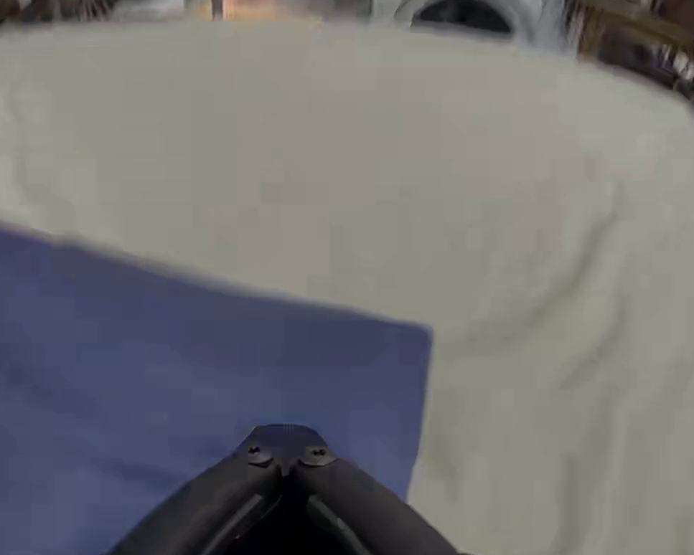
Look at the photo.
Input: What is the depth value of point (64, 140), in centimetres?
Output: 24.9 centimeters
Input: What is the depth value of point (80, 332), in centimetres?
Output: 14.6 centimeters
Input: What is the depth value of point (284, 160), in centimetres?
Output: 25.0 centimeters
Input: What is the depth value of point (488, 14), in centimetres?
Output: 104.4 centimeters
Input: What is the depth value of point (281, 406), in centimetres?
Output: 14.1 centimeters
